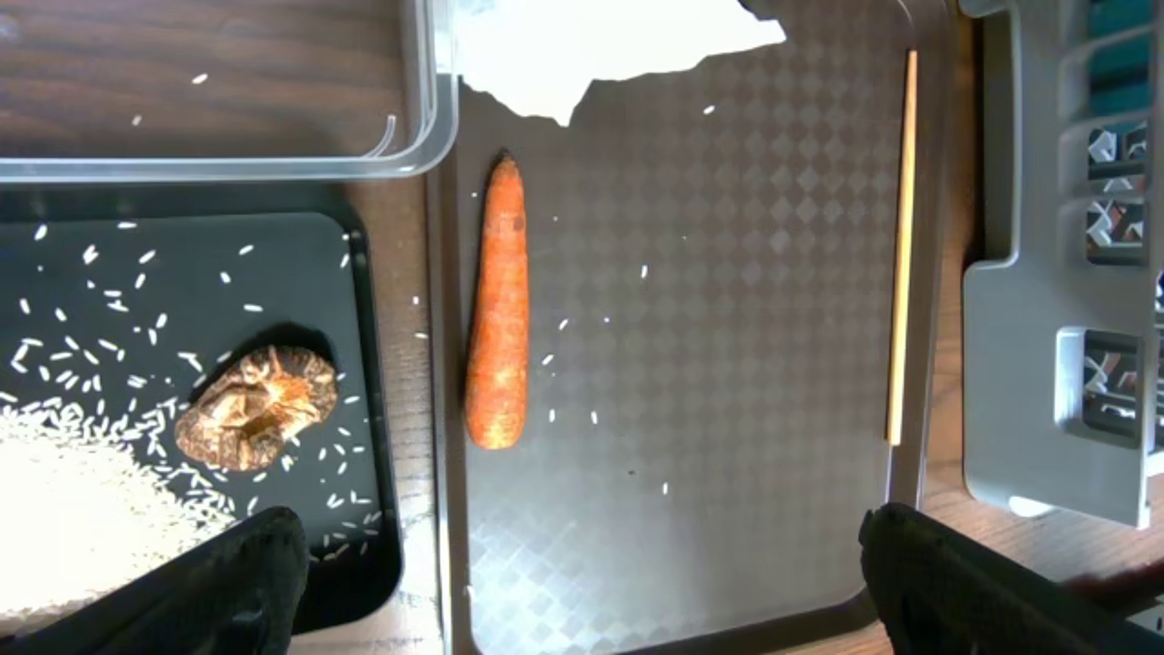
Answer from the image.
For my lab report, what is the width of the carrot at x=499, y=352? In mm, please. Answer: 24 mm
